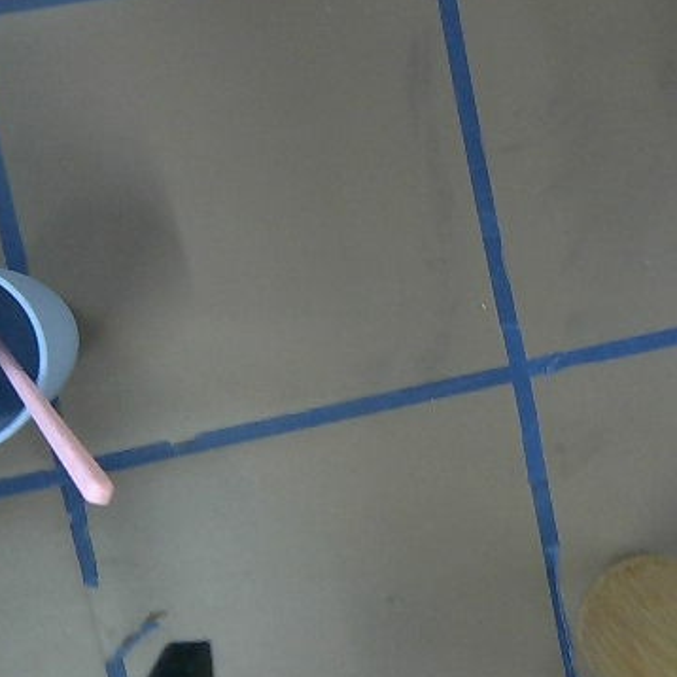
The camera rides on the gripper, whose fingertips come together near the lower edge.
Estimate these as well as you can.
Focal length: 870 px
<question>In this image, how far are the gripper's fingertips from the bamboo holder at (x=664, y=638) (mm)? Use a full sentence.</question>
<answer>The distance from the fingertips to the bamboo holder at (x=664, y=638) is 277 mm.</answer>
